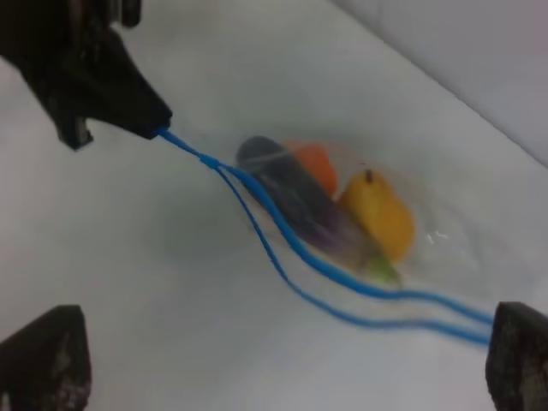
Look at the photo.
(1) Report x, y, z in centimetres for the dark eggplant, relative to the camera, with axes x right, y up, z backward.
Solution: (1.3, 1.1, -44.9)
